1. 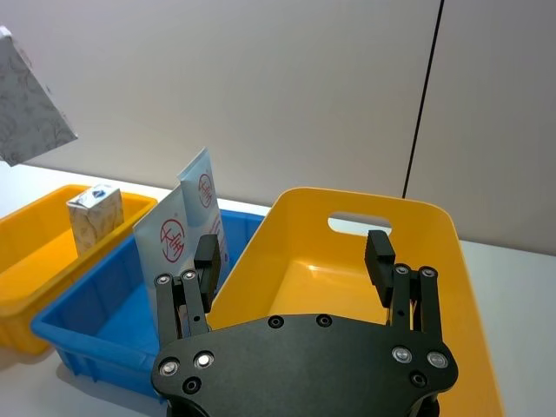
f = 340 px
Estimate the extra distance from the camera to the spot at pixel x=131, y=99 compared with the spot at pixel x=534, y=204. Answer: 12.3cm.
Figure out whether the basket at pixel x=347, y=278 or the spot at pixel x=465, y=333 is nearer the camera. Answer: The spot at pixel x=465, y=333.
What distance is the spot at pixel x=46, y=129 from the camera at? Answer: 30.5cm.
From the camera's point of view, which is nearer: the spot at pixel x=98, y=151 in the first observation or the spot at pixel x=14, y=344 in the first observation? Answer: The spot at pixel x=14, y=344 in the first observation.
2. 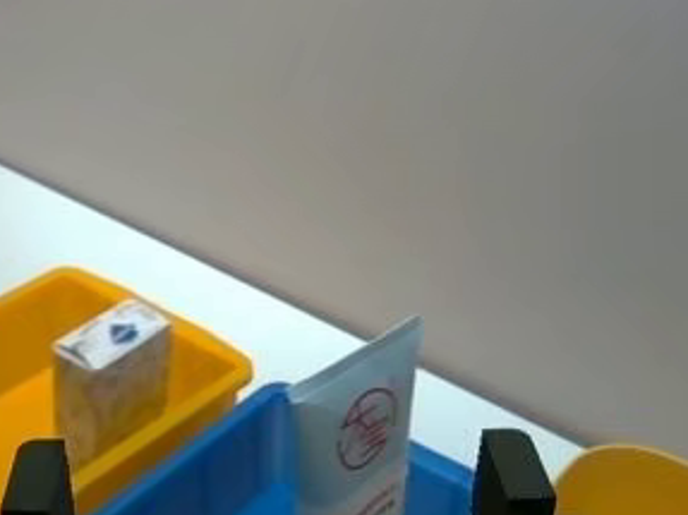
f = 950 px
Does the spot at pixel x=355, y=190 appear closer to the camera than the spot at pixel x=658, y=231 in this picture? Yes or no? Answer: No.
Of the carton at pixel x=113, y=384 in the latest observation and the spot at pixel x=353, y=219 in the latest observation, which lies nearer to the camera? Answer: The carton at pixel x=113, y=384 in the latest observation.
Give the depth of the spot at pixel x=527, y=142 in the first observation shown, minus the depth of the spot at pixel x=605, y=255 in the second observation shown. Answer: -10.9cm.
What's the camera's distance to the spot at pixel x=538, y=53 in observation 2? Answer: 52.5cm.
